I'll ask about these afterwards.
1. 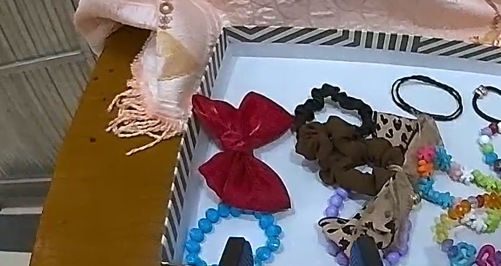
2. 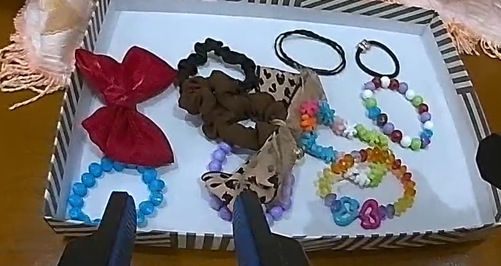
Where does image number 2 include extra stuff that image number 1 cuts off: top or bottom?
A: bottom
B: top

A

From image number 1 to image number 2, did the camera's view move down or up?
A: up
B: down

B

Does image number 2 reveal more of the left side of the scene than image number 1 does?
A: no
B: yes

A

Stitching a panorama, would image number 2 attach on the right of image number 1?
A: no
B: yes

B

